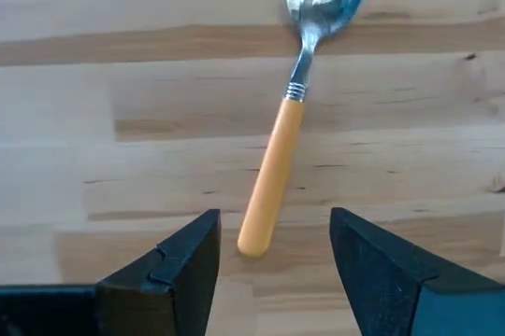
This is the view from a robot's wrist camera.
Measure the gap from the fingertips to the spoon. Measure in mm.
Answer: 117 mm away.
